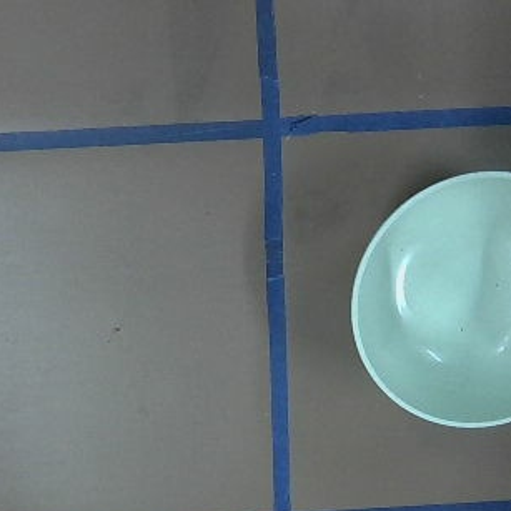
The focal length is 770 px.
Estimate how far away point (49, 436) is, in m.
0.47
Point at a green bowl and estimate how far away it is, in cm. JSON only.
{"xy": [483, 293], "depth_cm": 44.7}
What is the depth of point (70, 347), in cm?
45.2
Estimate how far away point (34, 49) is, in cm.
41.1
